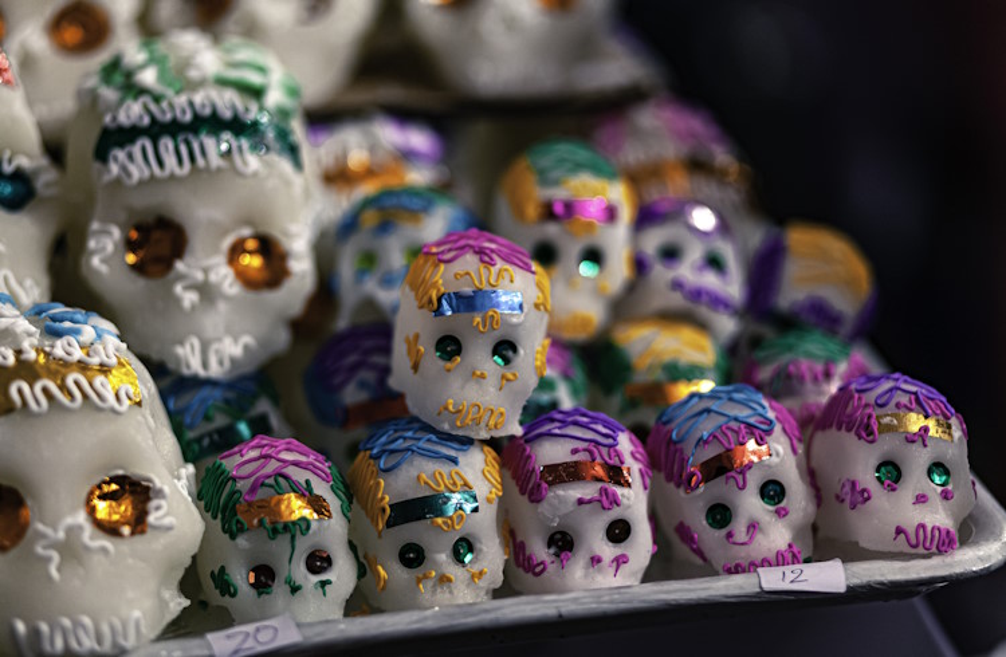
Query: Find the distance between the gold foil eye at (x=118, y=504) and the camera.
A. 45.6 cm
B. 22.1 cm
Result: A
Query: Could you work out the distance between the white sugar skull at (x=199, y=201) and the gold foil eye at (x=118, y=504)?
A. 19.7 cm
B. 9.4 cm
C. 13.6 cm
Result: B
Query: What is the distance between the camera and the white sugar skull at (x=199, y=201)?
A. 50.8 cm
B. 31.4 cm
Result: A
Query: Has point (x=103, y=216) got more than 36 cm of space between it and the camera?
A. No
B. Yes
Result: B
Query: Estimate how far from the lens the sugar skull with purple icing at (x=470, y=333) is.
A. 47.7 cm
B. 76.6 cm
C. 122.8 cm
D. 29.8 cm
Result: A
